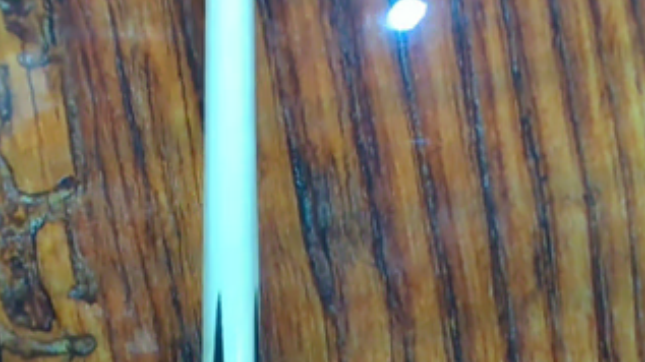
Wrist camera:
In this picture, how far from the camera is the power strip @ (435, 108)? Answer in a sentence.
I'd need a view that shows the power strip, and this one doesn't.

Camera-to-pixel (412, 322) range? Answer in a sentence.
Seen from the camera, pixel (412, 322) lies at a depth of 31.7cm.

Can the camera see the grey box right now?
No

Find the dark wood desk and give the pixel.
(507, 269)

